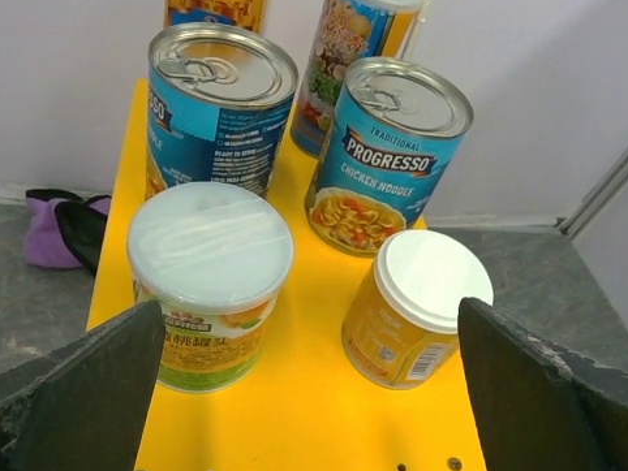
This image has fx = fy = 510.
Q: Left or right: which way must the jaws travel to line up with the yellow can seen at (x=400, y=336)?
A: Right.
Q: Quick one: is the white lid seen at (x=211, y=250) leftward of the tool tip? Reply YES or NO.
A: YES.
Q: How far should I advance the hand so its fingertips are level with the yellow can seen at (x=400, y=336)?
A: 0.05 metres.
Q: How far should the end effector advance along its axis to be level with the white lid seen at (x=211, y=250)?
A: 0.06 metres.
